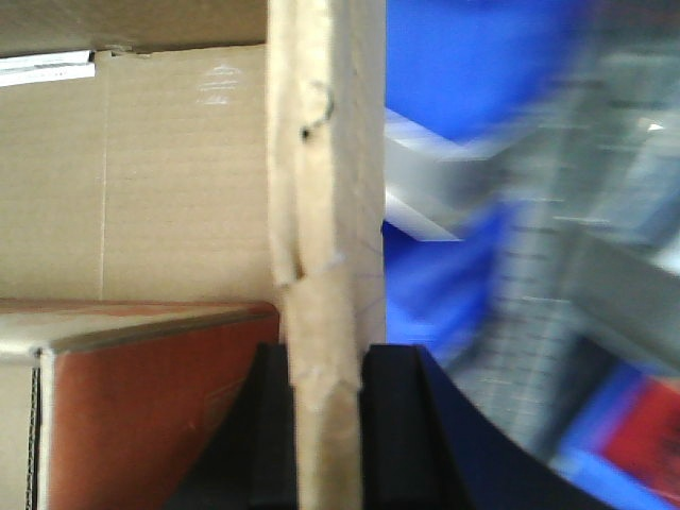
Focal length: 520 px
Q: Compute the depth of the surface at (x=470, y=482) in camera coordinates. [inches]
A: 2.6
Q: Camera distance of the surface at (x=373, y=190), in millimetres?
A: 140
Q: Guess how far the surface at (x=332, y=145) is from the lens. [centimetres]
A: 7.6
